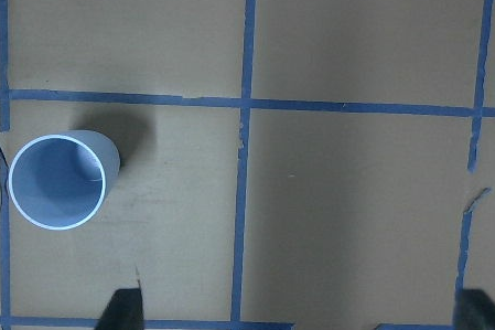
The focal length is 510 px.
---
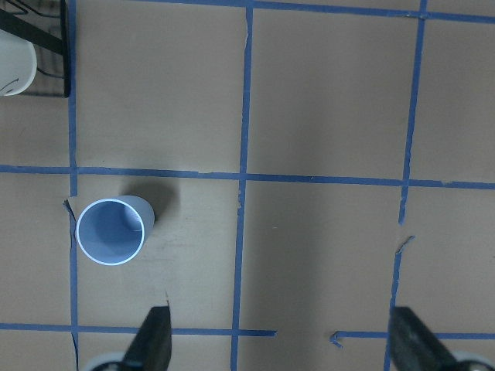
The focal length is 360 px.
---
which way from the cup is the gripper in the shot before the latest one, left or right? right
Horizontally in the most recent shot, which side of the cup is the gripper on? right
